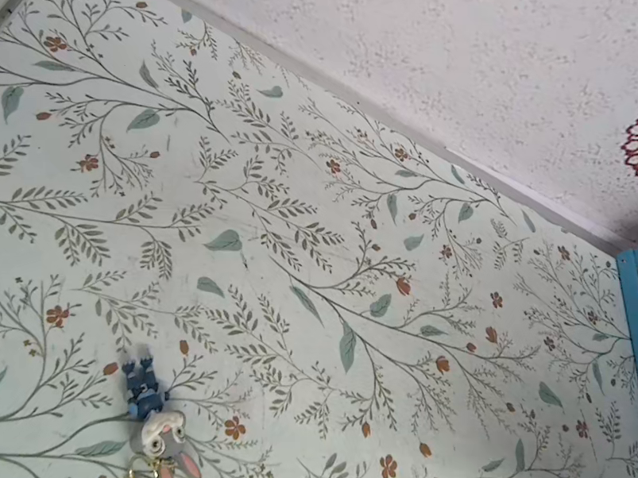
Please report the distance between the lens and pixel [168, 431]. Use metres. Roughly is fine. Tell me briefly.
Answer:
0.34 m from the camera.
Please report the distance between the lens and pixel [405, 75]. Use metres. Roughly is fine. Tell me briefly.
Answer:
0.58 m from the camera.
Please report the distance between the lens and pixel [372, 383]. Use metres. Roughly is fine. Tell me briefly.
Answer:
0.45 m from the camera.
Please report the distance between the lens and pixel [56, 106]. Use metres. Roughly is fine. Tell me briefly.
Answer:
0.42 m from the camera.
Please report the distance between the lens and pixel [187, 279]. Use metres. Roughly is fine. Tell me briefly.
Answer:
0.41 m from the camera.
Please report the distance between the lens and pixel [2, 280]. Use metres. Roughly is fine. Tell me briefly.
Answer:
0.35 m from the camera.
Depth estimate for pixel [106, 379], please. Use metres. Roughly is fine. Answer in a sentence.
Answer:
Pixel [106, 379] sits about 0.36 m away.
